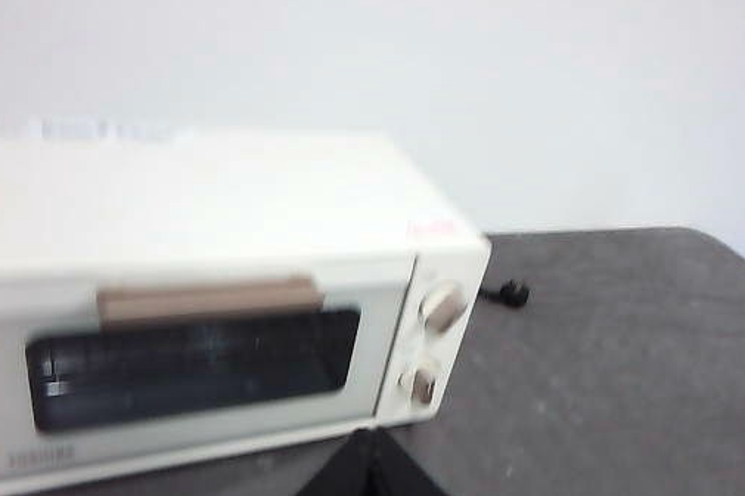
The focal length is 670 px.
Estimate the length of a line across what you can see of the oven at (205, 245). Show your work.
Actual span ≈ 27.1 cm
Edge pixels: (184, 129), (243, 452)
Apparent span = sqrt((243 - 184)^2 + (452 - 129)^2) = 328 px
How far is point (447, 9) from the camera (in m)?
0.76
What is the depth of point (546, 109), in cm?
89.0
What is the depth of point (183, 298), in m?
0.40
